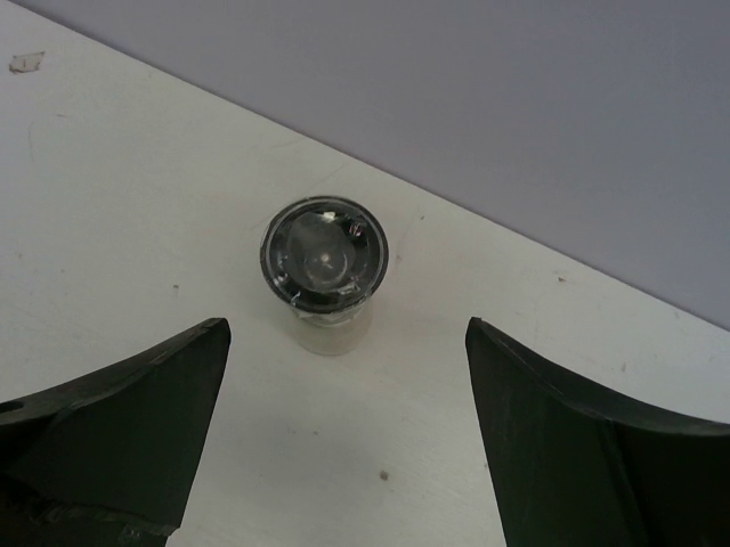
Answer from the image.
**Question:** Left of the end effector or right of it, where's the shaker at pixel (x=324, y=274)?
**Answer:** Left.

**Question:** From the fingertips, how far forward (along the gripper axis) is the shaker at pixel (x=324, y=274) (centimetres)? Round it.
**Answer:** ~6 cm.

